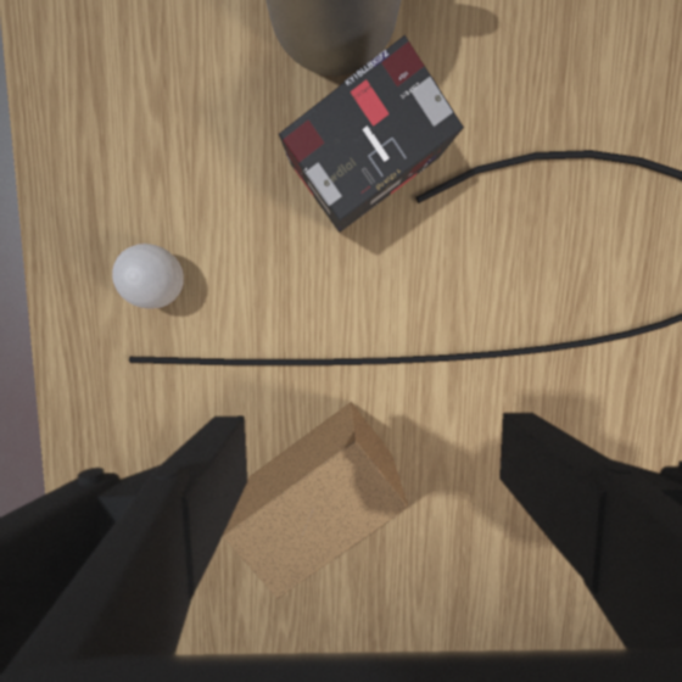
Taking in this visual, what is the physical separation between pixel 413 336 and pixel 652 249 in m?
0.170

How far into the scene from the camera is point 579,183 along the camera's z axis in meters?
0.265

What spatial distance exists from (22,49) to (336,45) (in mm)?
198

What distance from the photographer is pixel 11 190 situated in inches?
43.27

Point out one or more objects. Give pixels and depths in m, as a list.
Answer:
- ball (147,275): 0.233 m
- box (370,134): 0.208 m

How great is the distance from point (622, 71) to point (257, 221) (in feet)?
0.823

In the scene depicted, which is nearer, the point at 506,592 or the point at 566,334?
the point at 566,334

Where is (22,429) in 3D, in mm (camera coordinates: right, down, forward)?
(-942, 261, 1195)

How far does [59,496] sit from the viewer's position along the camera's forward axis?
0.242 feet

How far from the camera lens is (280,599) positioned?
307 millimetres

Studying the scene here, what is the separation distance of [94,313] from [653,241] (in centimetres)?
38.0

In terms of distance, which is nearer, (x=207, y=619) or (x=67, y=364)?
(x=67, y=364)

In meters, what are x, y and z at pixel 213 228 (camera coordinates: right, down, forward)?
(-0.084, -0.074, 0.267)

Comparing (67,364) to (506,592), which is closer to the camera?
(67,364)

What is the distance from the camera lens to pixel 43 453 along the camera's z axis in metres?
0.288

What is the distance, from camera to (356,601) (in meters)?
0.307

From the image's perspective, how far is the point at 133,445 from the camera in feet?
0.945

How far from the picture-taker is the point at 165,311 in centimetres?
27.5
